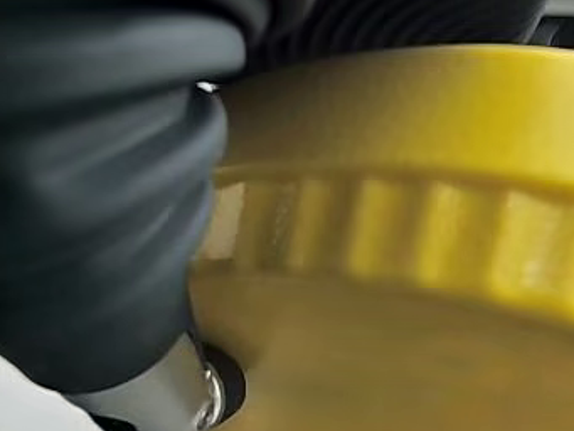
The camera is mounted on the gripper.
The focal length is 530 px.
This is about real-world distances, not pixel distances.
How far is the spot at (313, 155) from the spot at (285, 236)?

Looks like 0.011 m.

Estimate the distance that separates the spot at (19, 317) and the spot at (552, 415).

Estimated: 0.095 m.

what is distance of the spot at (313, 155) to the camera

0.071 m from the camera.

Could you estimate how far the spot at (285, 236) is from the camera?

Roughly 0.072 m from the viewpoint.

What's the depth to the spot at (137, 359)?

About 0.077 m.

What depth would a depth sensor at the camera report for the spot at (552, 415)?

Looks like 0.099 m.

